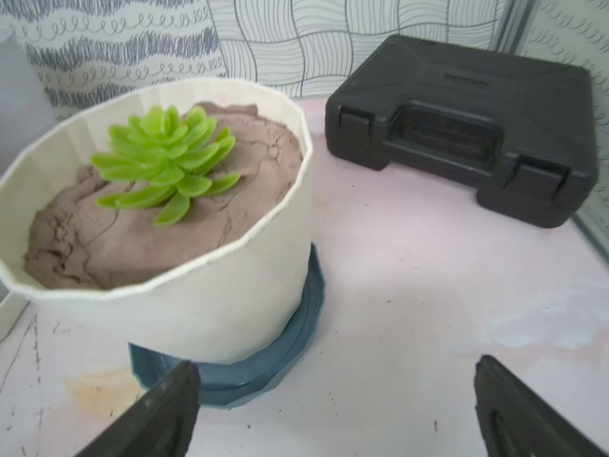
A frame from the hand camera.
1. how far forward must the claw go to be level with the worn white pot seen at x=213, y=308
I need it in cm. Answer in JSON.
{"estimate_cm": 2.3}
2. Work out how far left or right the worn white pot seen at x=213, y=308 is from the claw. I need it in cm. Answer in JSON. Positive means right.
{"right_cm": -4.8}
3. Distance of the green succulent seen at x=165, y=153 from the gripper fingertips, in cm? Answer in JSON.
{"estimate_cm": 11.3}
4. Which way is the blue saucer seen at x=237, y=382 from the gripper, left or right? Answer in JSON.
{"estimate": "left"}
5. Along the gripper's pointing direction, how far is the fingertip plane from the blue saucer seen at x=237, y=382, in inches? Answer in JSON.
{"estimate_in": 2.2}
